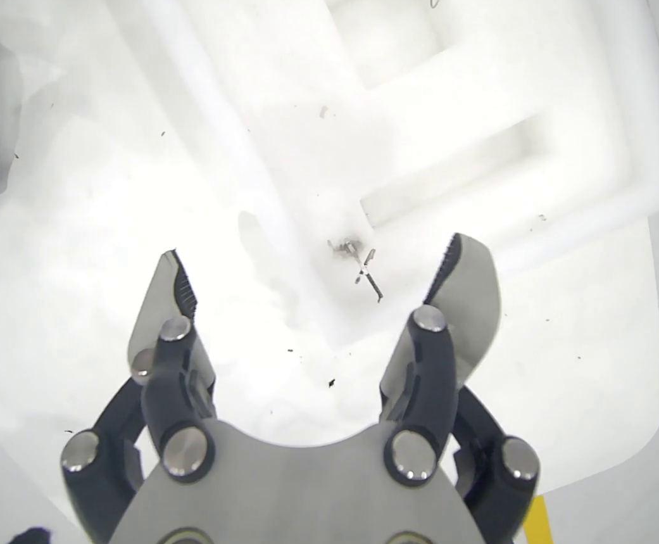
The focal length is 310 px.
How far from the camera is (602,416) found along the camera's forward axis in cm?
25.0

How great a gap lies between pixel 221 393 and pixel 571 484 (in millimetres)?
343

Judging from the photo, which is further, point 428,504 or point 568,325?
point 568,325

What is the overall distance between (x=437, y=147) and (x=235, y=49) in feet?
0.358

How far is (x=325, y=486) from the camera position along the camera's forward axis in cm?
5.6

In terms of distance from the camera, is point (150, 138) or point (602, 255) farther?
point (602, 255)

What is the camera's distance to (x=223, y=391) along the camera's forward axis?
0.798ft

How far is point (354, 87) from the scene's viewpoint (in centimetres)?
13.9

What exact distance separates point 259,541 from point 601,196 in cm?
20.2

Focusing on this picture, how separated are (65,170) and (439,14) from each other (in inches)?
9.46

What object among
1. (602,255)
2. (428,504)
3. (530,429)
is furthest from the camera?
(530,429)

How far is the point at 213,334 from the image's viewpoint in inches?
8.84

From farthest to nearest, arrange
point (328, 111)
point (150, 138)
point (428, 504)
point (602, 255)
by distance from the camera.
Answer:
point (602, 255)
point (150, 138)
point (328, 111)
point (428, 504)

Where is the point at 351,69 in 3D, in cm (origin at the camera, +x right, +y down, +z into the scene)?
(1.0, -9.7, 13.6)

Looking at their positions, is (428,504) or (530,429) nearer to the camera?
(428,504)

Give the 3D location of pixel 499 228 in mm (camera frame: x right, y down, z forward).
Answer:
(89, -22, 161)

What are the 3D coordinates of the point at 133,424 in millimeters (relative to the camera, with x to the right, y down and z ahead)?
(-51, 40, 76)

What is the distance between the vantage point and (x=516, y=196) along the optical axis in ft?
0.511

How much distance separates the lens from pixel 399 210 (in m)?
0.161

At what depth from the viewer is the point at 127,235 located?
19.7 centimetres

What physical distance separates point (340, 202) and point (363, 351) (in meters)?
0.120

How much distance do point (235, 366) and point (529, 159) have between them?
0.768ft

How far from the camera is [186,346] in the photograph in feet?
0.267
